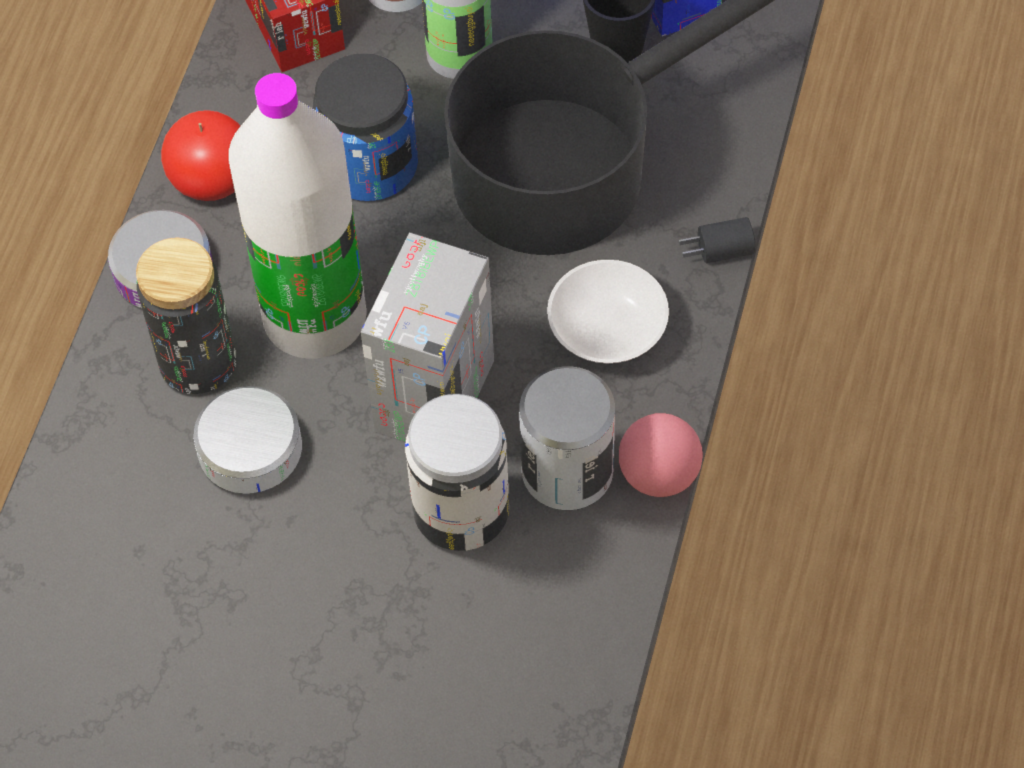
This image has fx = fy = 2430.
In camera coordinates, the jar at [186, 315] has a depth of 190 centimeters.
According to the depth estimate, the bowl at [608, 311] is 204 centimeters from the camera.
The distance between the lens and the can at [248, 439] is 195 centimeters.
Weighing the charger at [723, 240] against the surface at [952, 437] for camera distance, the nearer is the charger at [723, 240].
